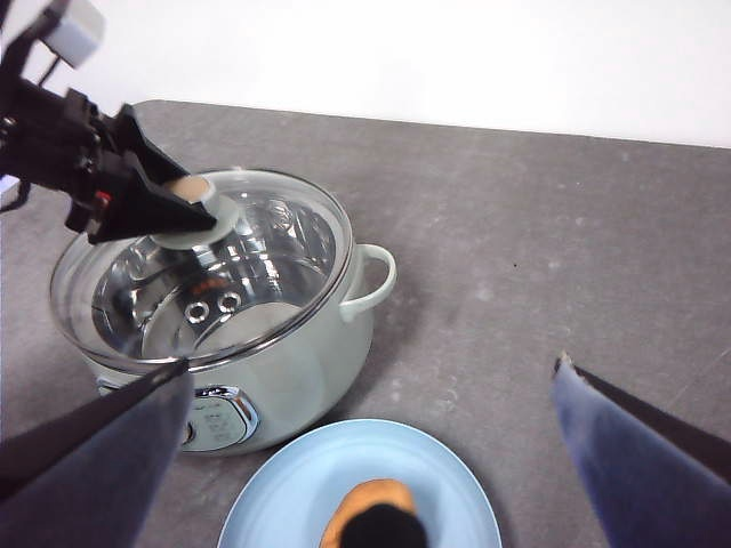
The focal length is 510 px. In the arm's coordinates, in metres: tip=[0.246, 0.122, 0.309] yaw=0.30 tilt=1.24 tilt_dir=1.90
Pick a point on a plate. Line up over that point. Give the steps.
Plate: pixel (275, 502)
Going straight down, the gripper lands: below the picture
Offset right in the picture ≈ -0.097 m
Offset up in the picture ≈ 0.106 m
Picture right, in the arm's axes = (cos(yaw), sin(yaw)) = (cos(0.30), sin(0.30)) = (0.955, 0.296)
Picture up, in the arm's axes = (-sin(yaw), cos(yaw)) = (-0.296, 0.955)
Move = offset right × picture right + offset up × picture up = -0.097 × (0.955, 0.296) + 0.106 × (-0.296, 0.955) = (-0.124, 0.073) m
New position = tip + move = (0.246, 0.122) + (-0.124, 0.073) = (0.122, 0.195) m
Length of the move = √((-0.124)² + 0.073²) = 0.144 m
Lined up already (within 0.02 m)? 0.144 ≥ 0.02, so no
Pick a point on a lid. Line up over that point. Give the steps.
Lid: pixel (246, 268)
Going straight down, the gripper lands: below the picture
Offset right in the picture ≈ -0.150 m
Offset up in the picture ≈ 0.322 m
Picture right, in the arm's axes = (cos(yaw), sin(yaw)) = (cos(0.30), sin(0.30)) = (0.955, 0.296)
Picture up, in the arm's axes = (-sin(yaw), cos(yaw)) = (-0.296, 0.955)
Move = offset right × picture right + offset up × picture up = -0.150 × (0.955, 0.296) + 0.322 × (-0.296, 0.955) = (-0.239, 0.263) m
New position = tip + move = (0.246, 0.122) + (-0.239, 0.263) = (0.007, 0.385) m
Length of the move = √((-0.239)² + 0.263²) = 0.355 m
Lined up already (within 0.02 m)? 0.355 ≥ 0.02, so no
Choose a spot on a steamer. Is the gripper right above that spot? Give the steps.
Steamer: pixel (310, 355)
Going straight down, the gripper lands: below the picture
Offset right in the picture ≈ -0.062 m
Offset up in the picture ≈ 0.169 m
Picture right, in the arm's axes = (cos(yaw), sin(yaw)) = (cos(0.30), sin(0.30)) = (0.955, 0.296)
Picture up, in the arm's axes = (-sin(yaw), cos(yaw)) = (-0.296, 0.955)
Move = offset right × picture right + offset up × picture up = -0.062 × (0.955, 0.296) + 0.169 × (-0.296, 0.955) = (-0.109, 0.143) m
New position = tip + move = (0.246, 0.122) + (-0.109, 0.143) = (0.137, 0.265) m
Length of the move = √((-0.109)² + 0.143²) = 0.180 m
Lined up (within 0.02 m)? 0.180 ≥ 0.02, so no
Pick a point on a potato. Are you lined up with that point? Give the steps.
Potato: pixel (356, 502)
Going straight down, the gripper lands: below the picture
Offset right in the picture ≈ -0.029 m
Offset up in the picture ≈ 0.080 m
Picture right, in the arm's axes = (cos(yaw), sin(yaw)) = (cos(0.30), sin(0.30)) = (0.955, 0.296)
Picture up, in the arm's axes = (-sin(yaw), cos(yaw)) = (-0.296, 0.955)
Move = offset right × picture right + offset up × picture up = -0.029 × (0.955, 0.296) + 0.080 × (-0.296, 0.955) = (-0.051, 0.068) m
New position = tip + move = (0.246, 0.122) + (-0.051, 0.068) = (0.195, 0.190) m
Length of the move = √((-0.051)² + 0.068²) = 0.085 m
Lined up (within 0.02 m)? 0.085 ≥ 0.02, so no
